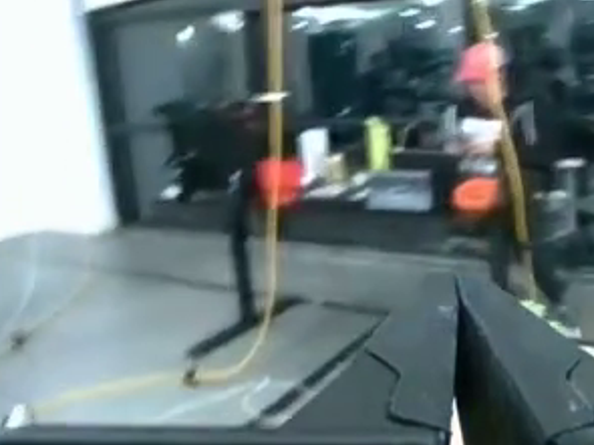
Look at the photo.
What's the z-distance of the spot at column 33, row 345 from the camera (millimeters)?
3194 mm
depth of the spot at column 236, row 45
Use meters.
3.939 m
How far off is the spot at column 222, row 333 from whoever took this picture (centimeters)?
302.5 cm
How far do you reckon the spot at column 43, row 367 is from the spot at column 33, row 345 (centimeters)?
26.1 cm
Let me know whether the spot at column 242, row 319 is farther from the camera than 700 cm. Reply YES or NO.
NO
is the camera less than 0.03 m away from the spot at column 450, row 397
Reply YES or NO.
NO
